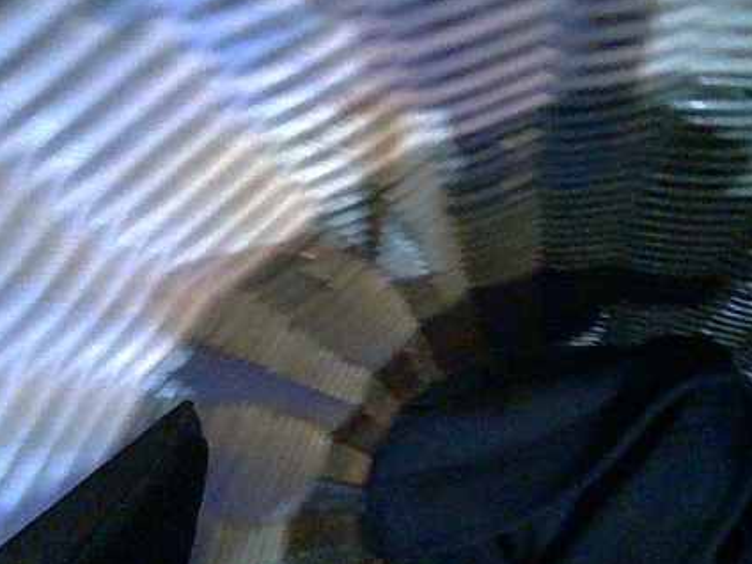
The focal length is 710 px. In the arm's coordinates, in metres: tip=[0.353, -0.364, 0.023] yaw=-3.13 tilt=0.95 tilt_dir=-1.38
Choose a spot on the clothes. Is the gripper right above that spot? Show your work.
Clothes: at (616, 511)
Spot straight below the gripper: (561, 508)
Error right in the image ≈ 0.023 m
Error up in the image ≈ -0.001 m
Image right, in the arm's axes = (cos(yaw), sin(yaw)) = (cos(-3.13), sin(-3.13)) = (-1.000, -0.012)
Image up, in the arm's axes = (-sin(yaw), cos(yaw)) = (0.012, -1.000)
Move = error right * image right + error up * image up = 0.023 * (-1.000, -0.012) + (-0.001) * (0.012, -1.000) = (-0.023, 0.001) m
Goal = tip + move = (0.353, -0.364) + (-0.023, 0.001) = (0.330, -0.363) m
Length of the move = sqrt((-0.023)^2 + 0.001^2) = 0.023 m
Lined up (within 0.02 m)? 0.023 >= 0.02, so no
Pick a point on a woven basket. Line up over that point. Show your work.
Woven basket: at (117, 139)
Spot straight below the gripper: (561, 508)
Error right in the image ≈ -0.068 m
Error up in the image ≈ 0.055 m
Image right, in the arm's axes = (cos(yaw), sin(yaw)) = (cos(-3.13), sin(-3.13)) = (-1.000, -0.012)
Image up, in the arm's axes = (-sin(yaw), cos(yaw)) = (0.012, -1.000)
Move = error right * image right + error up * image up = -0.068 * (-1.000, -0.012) + 0.055 * (0.012, -1.000) = (0.069, -0.054) m
Goal = tip + move = (0.353, -0.364) + (0.069, -0.054) = (0.422, -0.418) m
Length of the move = sqrt(0.069^2 + (-0.054)^2) = 0.088 m
Lined up before the move (within 0.02 m)? 0.088 >= 0.02, so no
